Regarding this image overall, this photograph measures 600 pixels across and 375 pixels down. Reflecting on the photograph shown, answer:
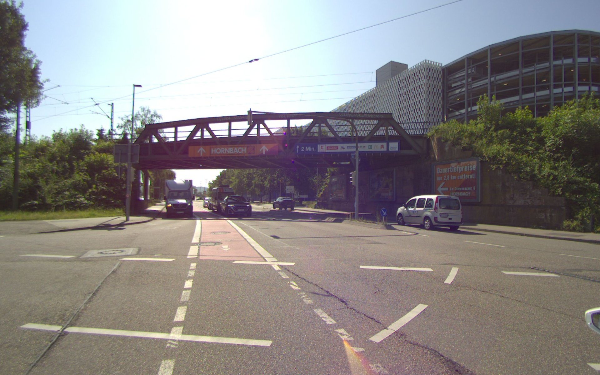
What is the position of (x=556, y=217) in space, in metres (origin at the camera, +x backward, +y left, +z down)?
(-15.90, -13.11, 1.37)

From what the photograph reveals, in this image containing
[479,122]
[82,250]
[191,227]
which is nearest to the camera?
[82,250]

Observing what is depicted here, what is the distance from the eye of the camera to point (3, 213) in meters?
18.9

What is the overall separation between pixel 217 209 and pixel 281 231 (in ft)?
62.1

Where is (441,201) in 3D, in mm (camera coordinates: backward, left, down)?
(-15275, -6886, 561)

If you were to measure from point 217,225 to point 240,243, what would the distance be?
6.29m

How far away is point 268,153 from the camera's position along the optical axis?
1115 inches

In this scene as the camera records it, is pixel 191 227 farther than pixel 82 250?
Yes

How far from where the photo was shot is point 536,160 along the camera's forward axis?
60.7ft

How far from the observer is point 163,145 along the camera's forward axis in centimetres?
3070

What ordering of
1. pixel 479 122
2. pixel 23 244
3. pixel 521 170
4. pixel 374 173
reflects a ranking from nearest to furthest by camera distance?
pixel 23 244 < pixel 521 170 < pixel 479 122 < pixel 374 173

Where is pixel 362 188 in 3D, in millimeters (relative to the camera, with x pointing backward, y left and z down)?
(-32178, -6335, -107)

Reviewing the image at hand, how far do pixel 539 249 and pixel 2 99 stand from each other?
34.1 meters

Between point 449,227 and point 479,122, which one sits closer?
point 449,227

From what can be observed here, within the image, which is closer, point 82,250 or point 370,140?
point 82,250

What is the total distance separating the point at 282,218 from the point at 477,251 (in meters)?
12.8

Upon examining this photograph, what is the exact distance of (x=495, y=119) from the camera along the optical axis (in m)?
23.4

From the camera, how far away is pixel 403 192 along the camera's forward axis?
1044 inches

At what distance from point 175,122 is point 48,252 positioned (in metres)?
24.3

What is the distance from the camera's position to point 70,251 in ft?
27.7

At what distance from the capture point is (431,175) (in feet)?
75.9

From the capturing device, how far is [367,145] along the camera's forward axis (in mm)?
26025

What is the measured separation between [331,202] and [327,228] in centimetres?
2346
